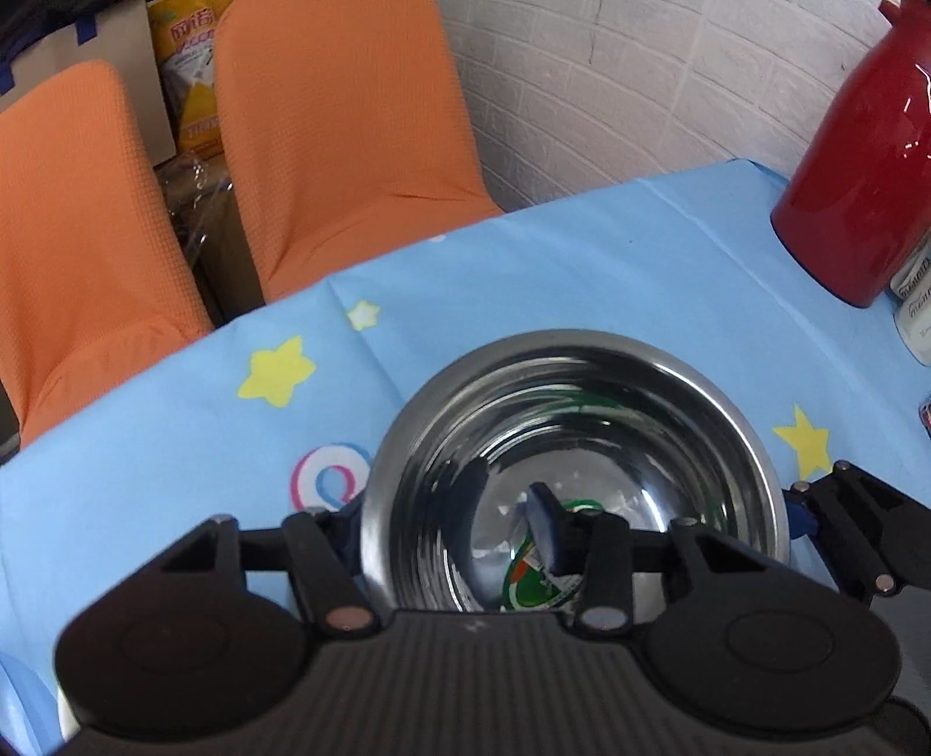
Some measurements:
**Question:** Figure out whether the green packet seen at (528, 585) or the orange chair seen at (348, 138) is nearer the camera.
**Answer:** The green packet, by the look of it.

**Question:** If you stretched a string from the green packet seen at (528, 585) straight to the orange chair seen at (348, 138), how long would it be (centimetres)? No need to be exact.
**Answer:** Estimated: 60 cm.

